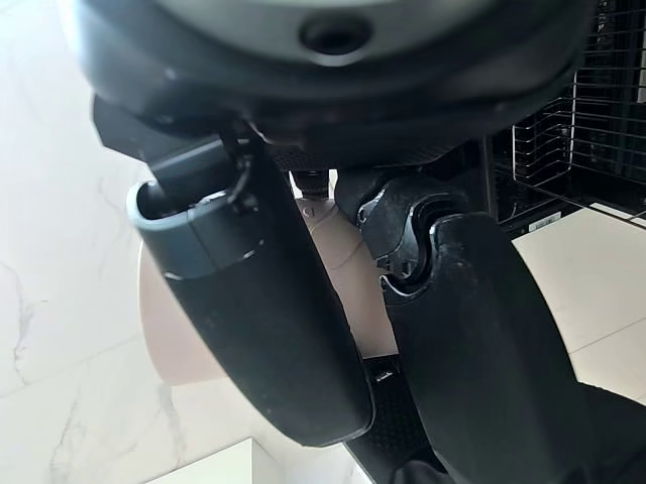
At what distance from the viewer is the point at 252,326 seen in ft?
0.22

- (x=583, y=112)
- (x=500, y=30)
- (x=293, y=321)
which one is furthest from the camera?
(x=583, y=112)

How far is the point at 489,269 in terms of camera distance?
81 millimetres

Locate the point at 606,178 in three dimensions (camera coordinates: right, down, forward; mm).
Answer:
(457, -119, 485)

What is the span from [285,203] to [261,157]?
10mm

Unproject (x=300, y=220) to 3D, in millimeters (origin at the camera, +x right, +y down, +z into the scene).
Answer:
(-5, -8, 71)

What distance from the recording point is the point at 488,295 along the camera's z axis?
81mm

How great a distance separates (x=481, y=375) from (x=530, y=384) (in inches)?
0.44

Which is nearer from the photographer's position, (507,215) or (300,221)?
(300,221)

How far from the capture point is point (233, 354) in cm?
6.9

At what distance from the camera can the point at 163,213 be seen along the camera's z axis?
6.1 centimetres

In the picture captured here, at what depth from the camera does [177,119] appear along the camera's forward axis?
5.2 centimetres

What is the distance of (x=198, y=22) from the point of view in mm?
43

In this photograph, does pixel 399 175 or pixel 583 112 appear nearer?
pixel 399 175

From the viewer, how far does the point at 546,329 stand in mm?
78

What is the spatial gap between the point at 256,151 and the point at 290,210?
0.55 inches
